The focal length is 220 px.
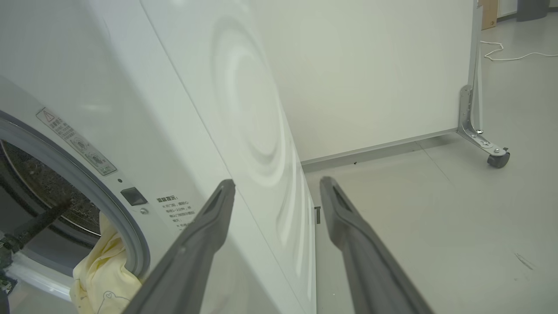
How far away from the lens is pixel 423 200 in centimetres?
66.8

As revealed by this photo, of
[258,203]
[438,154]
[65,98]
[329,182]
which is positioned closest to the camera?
[329,182]

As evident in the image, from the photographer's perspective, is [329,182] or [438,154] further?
[438,154]

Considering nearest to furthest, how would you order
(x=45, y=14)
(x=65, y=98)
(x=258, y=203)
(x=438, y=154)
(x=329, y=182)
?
(x=329, y=182) < (x=45, y=14) < (x=65, y=98) < (x=258, y=203) < (x=438, y=154)

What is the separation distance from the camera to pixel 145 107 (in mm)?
163

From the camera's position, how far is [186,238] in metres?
0.07

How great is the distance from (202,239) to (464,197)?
0.81 meters

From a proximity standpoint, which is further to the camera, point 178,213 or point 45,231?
point 45,231

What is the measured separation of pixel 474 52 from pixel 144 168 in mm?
949

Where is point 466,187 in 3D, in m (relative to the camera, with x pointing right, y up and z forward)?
(0.590, -0.099, 0.650)

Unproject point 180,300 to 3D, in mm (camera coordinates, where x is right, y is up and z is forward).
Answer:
(-27, -39, 57)

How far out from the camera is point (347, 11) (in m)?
0.62

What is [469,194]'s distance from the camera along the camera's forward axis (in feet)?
2.06

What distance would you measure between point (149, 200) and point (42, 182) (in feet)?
1.39

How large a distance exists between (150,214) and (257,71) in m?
0.32

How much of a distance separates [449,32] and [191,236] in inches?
34.85

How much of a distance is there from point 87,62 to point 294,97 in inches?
25.97

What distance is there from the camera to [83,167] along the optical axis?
9.10 inches

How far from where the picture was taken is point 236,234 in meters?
0.23

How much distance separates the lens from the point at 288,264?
15.00 inches

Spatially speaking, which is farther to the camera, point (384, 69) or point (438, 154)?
point (438, 154)

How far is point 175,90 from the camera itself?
189 millimetres

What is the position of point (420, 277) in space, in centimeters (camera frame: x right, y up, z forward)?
(33.5, -28.5, 48.9)
